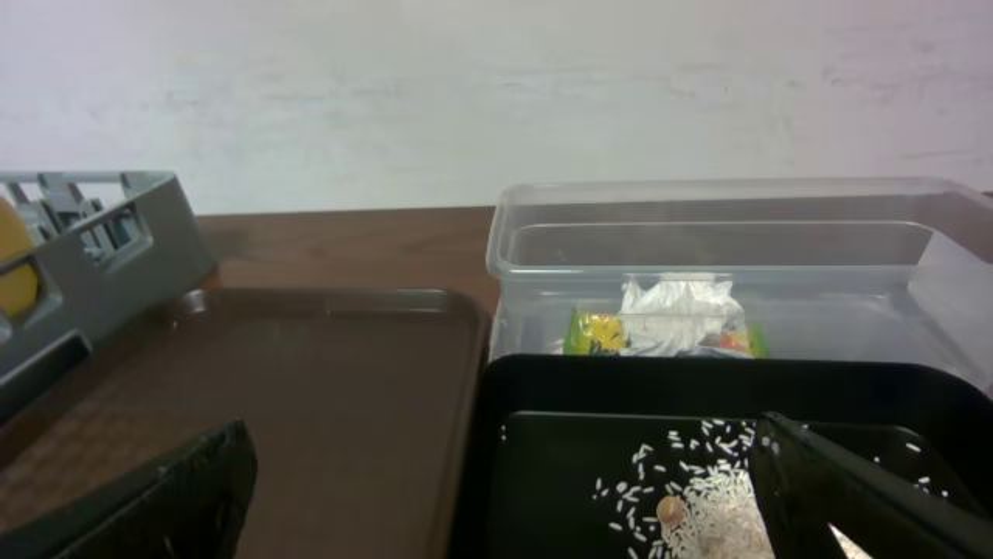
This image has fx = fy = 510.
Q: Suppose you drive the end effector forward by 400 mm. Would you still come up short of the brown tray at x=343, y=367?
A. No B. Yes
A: A
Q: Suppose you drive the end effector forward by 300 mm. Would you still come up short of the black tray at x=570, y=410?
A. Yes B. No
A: B
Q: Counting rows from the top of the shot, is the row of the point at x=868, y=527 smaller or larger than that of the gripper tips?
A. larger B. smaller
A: A
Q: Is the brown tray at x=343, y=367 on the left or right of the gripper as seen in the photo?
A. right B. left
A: B
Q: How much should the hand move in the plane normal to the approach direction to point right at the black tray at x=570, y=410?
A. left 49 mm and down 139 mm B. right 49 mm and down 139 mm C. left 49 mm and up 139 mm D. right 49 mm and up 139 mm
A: B
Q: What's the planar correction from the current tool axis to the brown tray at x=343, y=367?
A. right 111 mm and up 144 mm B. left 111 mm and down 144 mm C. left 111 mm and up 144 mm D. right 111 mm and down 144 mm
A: B
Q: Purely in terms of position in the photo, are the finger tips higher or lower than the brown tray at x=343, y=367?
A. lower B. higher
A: A
